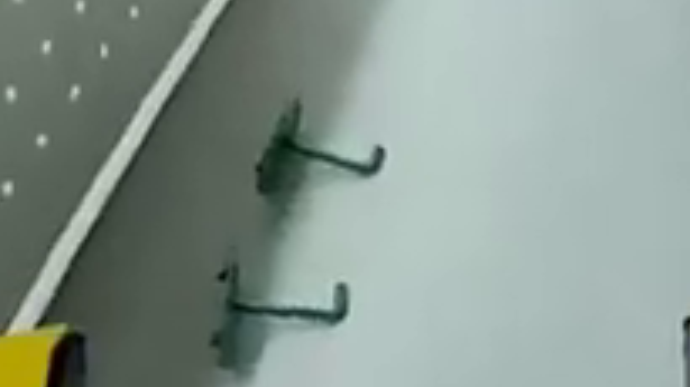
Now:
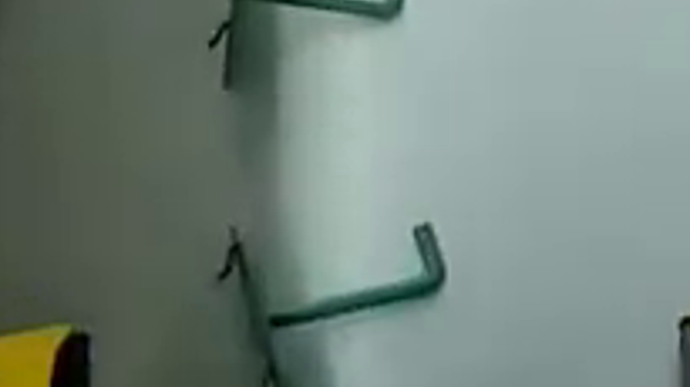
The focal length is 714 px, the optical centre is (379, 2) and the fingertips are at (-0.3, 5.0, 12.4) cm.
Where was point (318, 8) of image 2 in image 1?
[330, 163]
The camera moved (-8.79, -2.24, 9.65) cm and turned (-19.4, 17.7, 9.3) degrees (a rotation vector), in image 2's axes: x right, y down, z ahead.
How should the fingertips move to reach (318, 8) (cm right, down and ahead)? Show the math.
Match in image 1: (330, 163)
Lens distortion: small
Corrected for the turn = (330, 163) rotated by (19.4, -17.7, -9.3) degrees = (107, -55)
Disparity in x = 107 - 318 = -211 px
Pixels from centre = 107 - 379 = -272 px
Depth = (focal length · move right - pixels from centre · move ahead) / disparity = (714 · (-8.79) - (-272) · 9.65) / (-211) = (-6276.06 - (-2624.8)) / (-211) = -3651.26 / (-211) = 17.3 cm
Right of the camera = (x - centre x) · depth / focal length = (318 - 379) · 17.3 / 714 = -1.5 cm
Down from the camera = (y - centre y) · depth / focal length = (8 - 2) · 17.3 / 714 = 0.1 cm
From the fingertips = (right, down, depth) - fingertips = (-1.5, 0.1, 17.3) - (-0.3, 5.0, 12.4) = (-1.2, -4.9, 4.9) cm
Between the fingers? no
